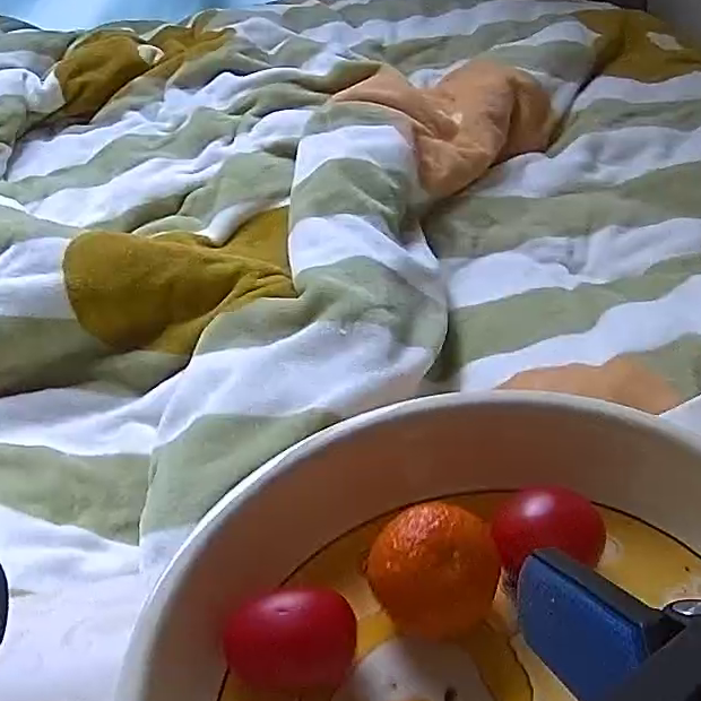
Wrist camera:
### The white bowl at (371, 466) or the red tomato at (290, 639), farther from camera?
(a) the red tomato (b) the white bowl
b

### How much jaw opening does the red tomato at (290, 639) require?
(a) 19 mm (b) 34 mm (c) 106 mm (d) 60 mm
b

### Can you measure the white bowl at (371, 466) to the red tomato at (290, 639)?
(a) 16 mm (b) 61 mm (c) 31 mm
b

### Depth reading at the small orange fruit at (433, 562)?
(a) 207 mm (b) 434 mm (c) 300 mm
a

